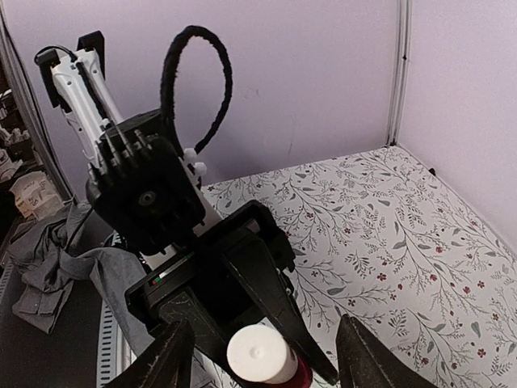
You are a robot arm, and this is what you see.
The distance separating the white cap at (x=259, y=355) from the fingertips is 3.7 centimetres.
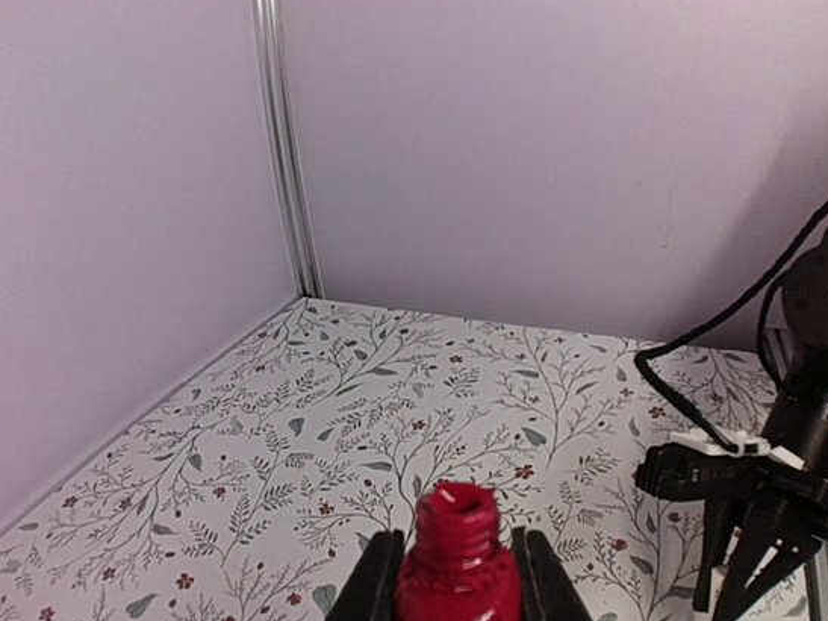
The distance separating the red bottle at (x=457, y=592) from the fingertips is 2.9 centimetres.
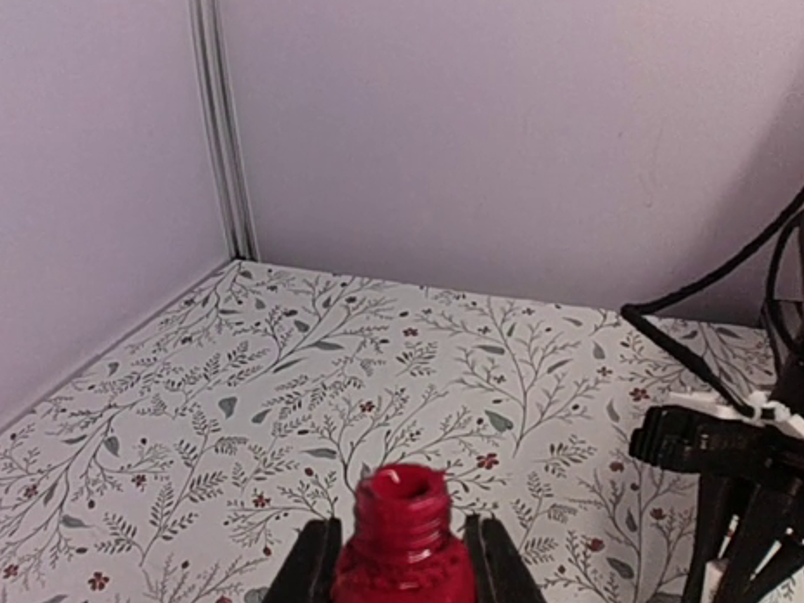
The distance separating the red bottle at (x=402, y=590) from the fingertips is 3.0 centimetres.
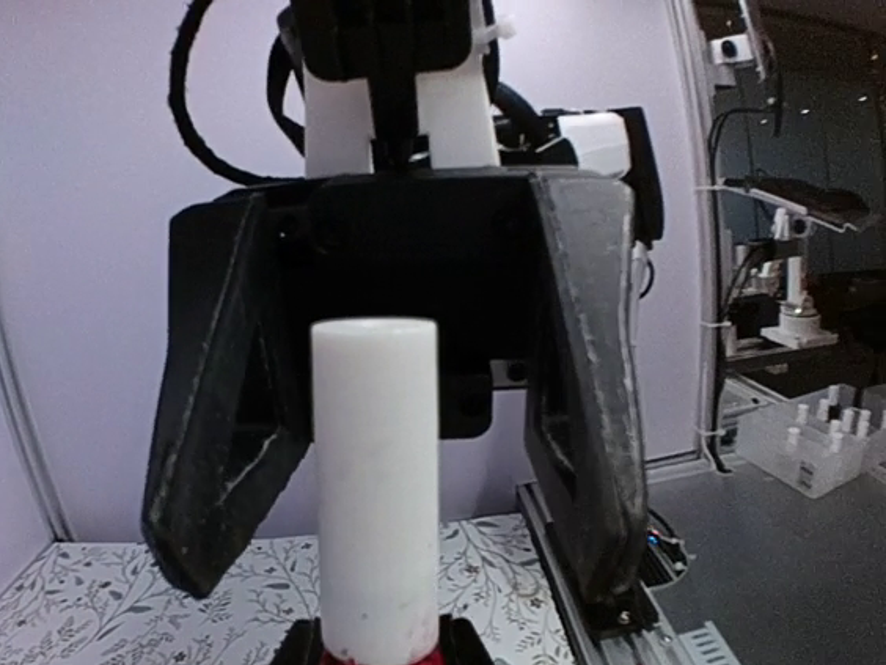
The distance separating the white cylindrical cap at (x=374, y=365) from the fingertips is 6.4 centimetres.
